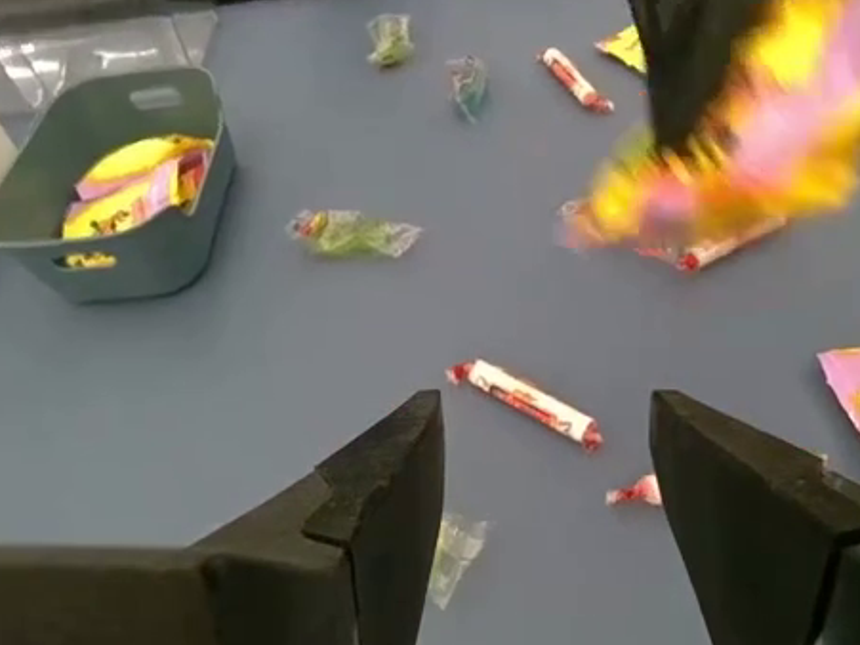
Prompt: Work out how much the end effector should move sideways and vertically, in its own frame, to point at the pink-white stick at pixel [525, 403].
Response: It's 0.5 centimeters to the right and 7.7 centimeters down.

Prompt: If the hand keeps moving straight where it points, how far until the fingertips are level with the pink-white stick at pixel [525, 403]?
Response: About 16.0 centimeters, forward only.

